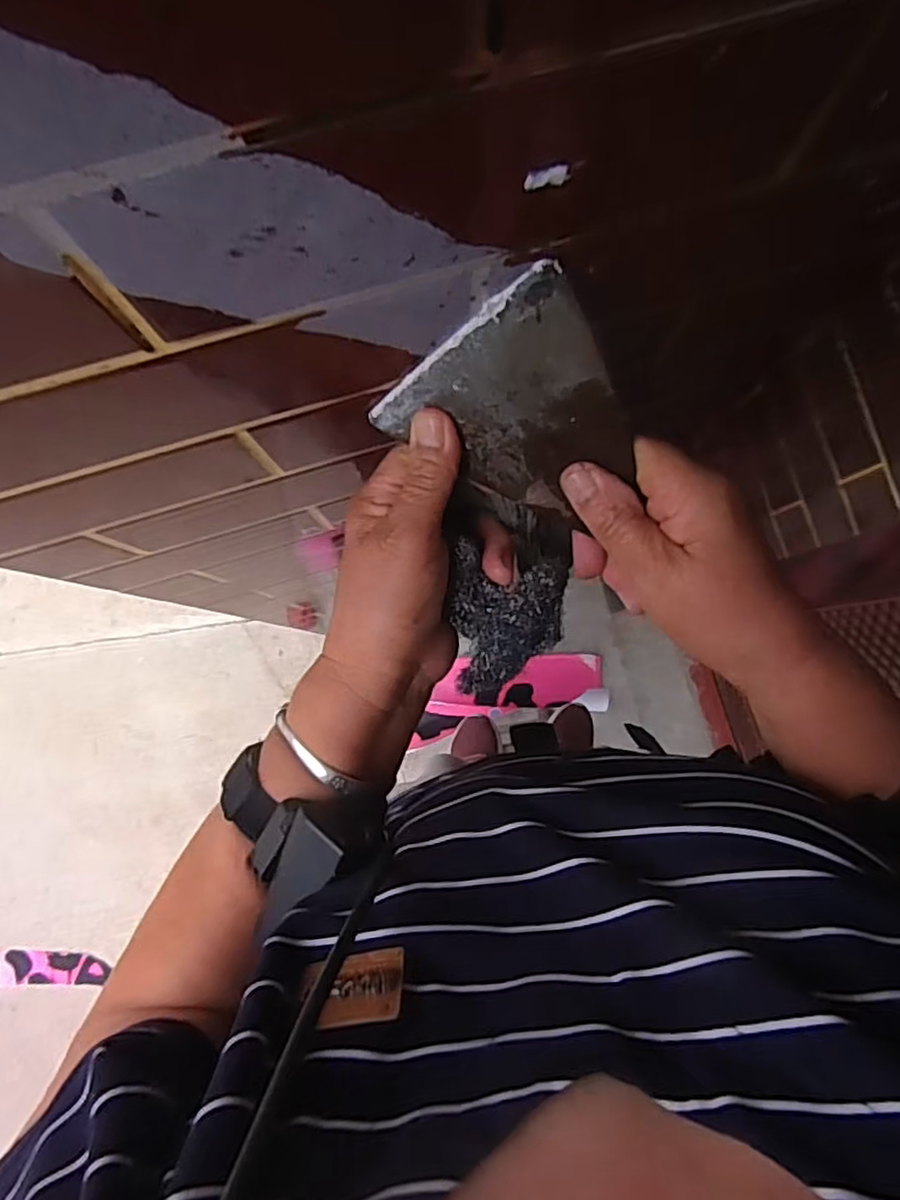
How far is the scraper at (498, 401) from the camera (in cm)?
26.8
